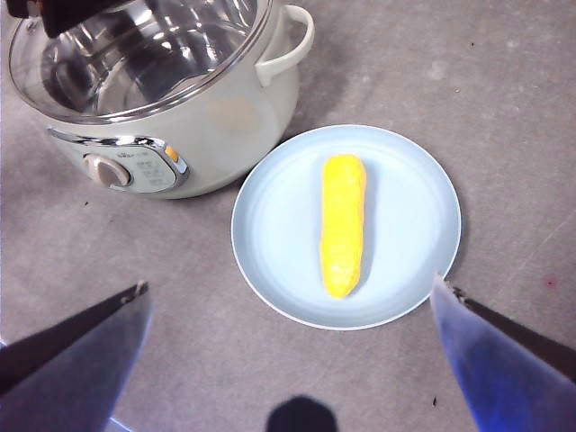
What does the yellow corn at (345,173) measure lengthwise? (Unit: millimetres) 126 millimetres end to end.
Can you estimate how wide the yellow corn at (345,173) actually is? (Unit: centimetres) 3 centimetres, roughly.
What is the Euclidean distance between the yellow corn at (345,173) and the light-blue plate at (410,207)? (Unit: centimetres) I get 7 centimetres.
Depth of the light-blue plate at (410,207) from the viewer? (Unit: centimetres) Looks like 37 centimetres.
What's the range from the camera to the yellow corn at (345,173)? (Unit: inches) The depth is 14 inches.
